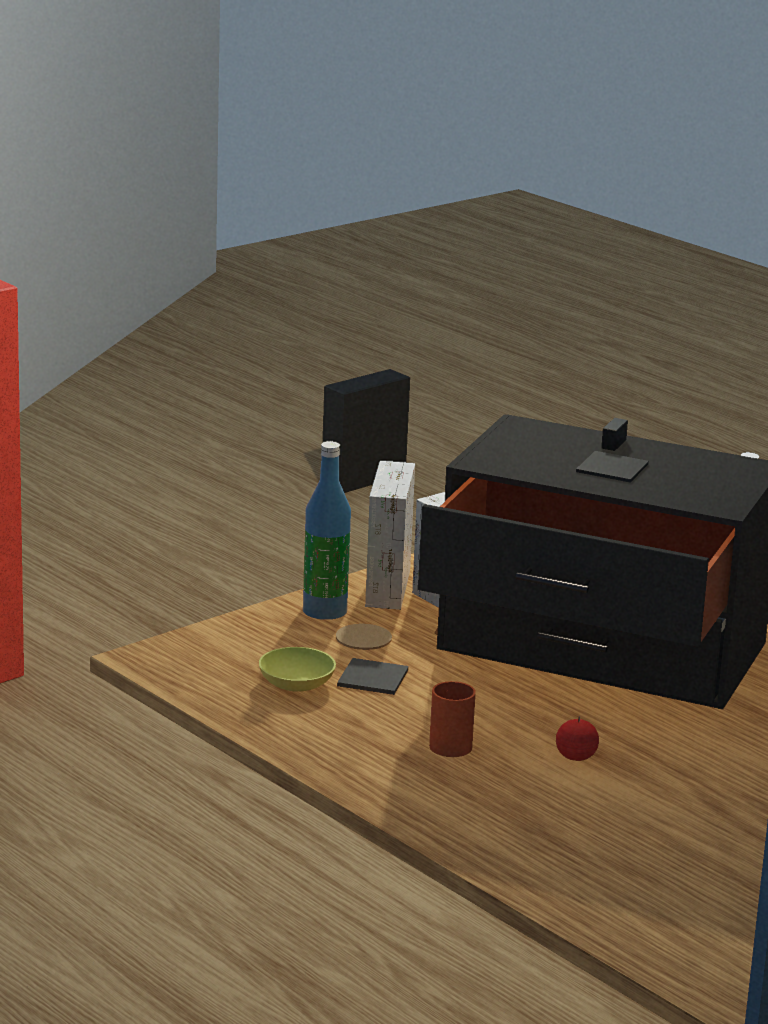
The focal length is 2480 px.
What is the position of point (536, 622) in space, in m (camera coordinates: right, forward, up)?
(0.245, 3.985, -0.178)

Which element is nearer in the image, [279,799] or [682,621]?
[682,621]

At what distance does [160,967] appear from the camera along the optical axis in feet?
16.023

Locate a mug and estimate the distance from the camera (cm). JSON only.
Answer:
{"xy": [452, 719], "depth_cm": 371.8}

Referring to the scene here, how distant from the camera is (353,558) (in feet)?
22.268

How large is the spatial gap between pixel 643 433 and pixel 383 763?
165.35 inches

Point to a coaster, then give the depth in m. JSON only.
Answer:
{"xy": [363, 636], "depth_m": 4.114}

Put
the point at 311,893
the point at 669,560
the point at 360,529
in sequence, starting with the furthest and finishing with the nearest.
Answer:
1. the point at 360,529
2. the point at 311,893
3. the point at 669,560

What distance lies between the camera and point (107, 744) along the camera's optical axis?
5.734 metres

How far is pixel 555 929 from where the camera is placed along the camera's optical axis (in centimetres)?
330.4

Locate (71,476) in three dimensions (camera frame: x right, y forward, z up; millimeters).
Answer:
(-915, 7261, 104)

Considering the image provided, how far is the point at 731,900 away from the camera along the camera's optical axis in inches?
133.49

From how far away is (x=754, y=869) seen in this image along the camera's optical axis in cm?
347.0

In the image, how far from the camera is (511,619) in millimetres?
4001

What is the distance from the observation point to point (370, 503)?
4158mm

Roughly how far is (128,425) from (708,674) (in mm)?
4023

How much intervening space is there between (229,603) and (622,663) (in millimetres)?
2650

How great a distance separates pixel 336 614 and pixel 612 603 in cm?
59.3

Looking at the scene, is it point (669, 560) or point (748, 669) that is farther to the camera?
point (748, 669)
